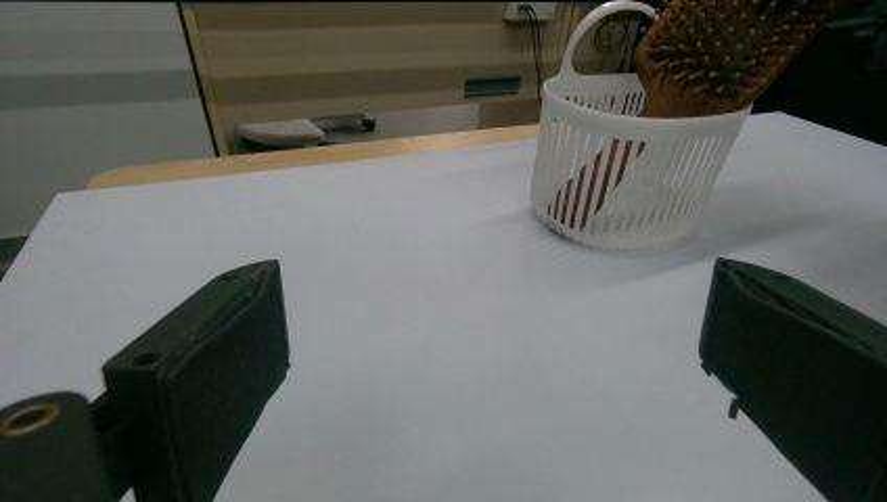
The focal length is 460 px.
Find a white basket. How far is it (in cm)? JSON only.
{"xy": [630, 210], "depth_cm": 28.3}
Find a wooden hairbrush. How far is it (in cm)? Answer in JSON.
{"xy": [718, 47], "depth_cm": 27.0}
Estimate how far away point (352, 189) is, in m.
0.370
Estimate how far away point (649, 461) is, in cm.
18.1
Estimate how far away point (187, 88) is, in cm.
119.2
